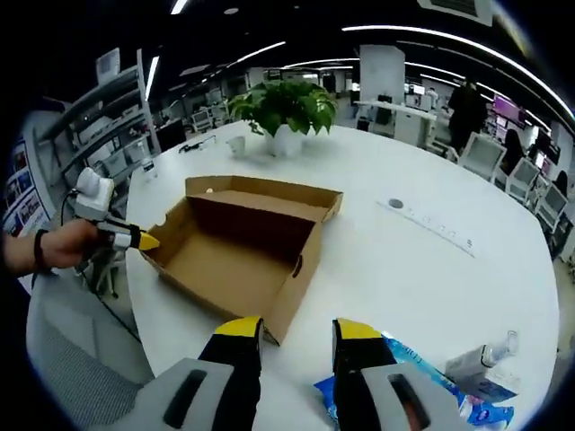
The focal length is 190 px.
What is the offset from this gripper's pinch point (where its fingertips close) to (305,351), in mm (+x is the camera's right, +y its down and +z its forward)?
(1, 99, 81)

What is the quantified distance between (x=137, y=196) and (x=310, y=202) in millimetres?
790

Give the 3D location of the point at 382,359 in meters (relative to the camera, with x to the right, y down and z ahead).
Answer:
(0.038, 0.056, 0.063)

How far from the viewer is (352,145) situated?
740mm

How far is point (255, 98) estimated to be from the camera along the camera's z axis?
0.45 metres

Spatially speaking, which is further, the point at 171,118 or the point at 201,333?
the point at 171,118

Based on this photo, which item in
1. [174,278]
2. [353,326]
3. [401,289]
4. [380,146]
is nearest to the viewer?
[353,326]

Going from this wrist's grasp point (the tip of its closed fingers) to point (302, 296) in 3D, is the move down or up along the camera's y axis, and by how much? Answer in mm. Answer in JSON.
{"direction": "down", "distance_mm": 37}

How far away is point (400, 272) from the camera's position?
279mm

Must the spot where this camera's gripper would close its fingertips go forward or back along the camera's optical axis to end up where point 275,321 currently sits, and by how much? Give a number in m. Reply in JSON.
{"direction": "forward", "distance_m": 0.057}

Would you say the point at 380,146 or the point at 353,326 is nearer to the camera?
the point at 353,326

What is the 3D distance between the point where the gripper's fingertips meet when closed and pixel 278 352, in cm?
13.5

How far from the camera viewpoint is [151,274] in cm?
31.4

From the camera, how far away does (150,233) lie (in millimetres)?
281

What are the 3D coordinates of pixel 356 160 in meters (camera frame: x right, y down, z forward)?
(0.209, -0.248, 0.612)

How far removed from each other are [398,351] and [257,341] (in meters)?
0.18

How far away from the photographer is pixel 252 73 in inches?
171.03

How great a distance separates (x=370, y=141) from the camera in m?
0.78

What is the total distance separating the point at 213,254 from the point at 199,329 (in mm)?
151

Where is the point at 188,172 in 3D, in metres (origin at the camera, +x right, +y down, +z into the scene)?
(-0.462, -0.249, 0.691)

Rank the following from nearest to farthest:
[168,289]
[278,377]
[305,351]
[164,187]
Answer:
[278,377], [305,351], [168,289], [164,187]

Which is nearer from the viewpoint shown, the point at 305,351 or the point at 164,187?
the point at 305,351

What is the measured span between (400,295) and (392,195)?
0.29m

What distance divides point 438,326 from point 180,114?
671.2 cm

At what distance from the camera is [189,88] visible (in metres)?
3.92

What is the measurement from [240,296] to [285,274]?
0.262 feet

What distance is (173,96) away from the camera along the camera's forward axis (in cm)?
380.6
